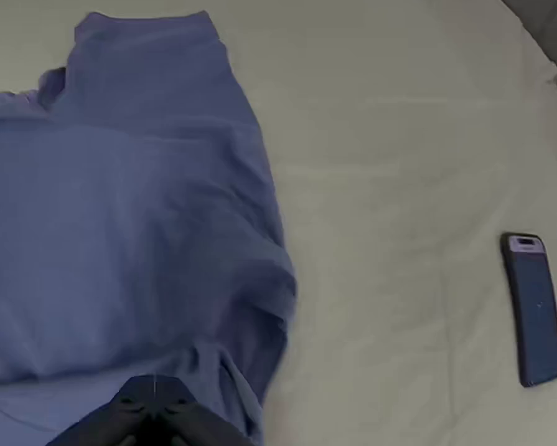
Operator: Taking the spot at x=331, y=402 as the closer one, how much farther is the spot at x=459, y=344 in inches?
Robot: From the viewpoint, the spot at x=459, y=344 is farther than the spot at x=331, y=402 by approximately 1.9 inches.
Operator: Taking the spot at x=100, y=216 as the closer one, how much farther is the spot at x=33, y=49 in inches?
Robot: From the viewpoint, the spot at x=33, y=49 is farther than the spot at x=100, y=216 by approximately 2.5 inches.
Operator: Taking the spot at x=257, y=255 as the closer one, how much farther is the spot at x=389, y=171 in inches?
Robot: From the viewpoint, the spot at x=389, y=171 is farther than the spot at x=257, y=255 by approximately 3.4 inches.
